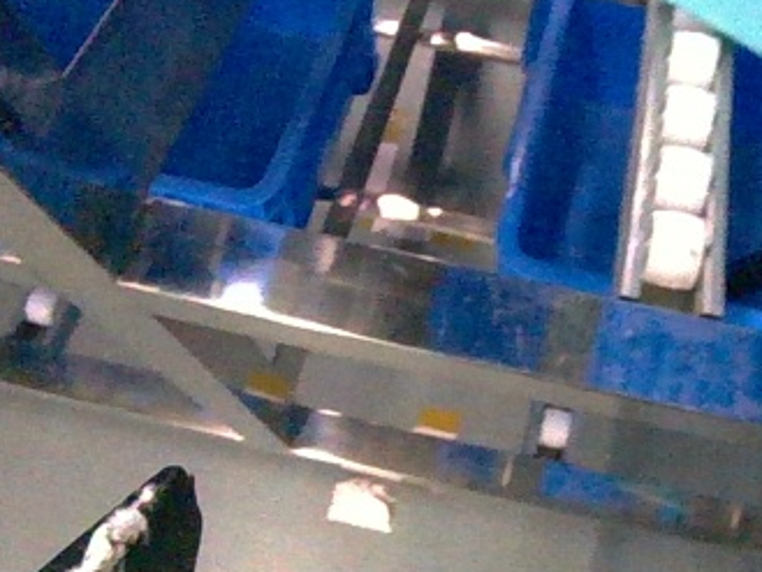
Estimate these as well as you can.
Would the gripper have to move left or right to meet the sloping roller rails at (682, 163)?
Right.

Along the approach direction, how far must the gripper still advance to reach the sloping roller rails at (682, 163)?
Approximately 30 cm.

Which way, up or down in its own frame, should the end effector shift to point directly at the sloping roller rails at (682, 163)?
Down.

